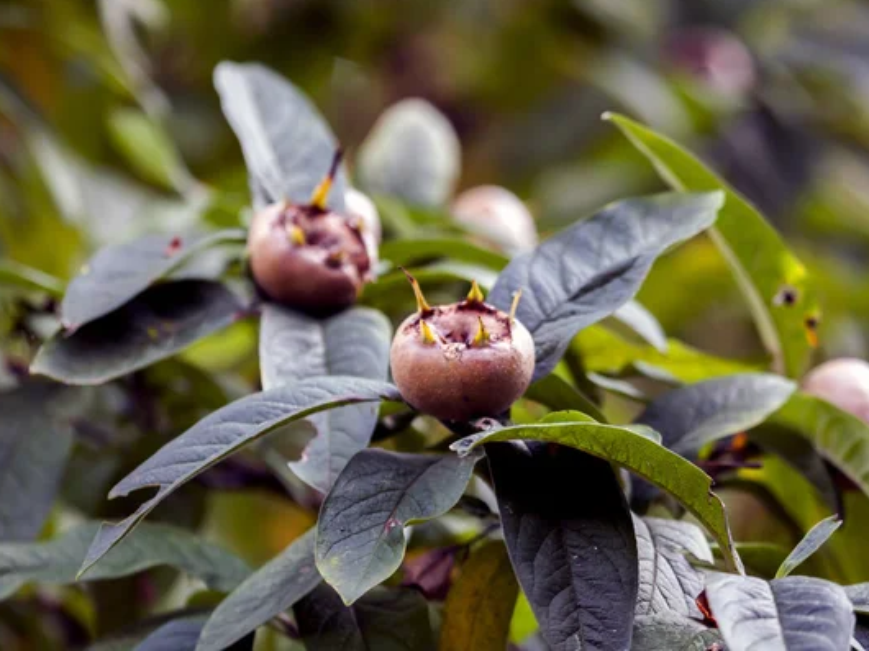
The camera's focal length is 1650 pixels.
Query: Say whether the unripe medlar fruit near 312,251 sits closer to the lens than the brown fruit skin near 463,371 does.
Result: No.
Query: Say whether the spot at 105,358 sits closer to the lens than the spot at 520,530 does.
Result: No.
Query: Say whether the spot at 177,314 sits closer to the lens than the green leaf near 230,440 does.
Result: No.
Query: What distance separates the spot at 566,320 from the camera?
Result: Around 408 millimeters.
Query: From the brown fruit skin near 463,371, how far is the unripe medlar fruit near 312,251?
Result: Around 84 millimeters.
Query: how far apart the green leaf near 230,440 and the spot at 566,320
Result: Around 95 millimeters.
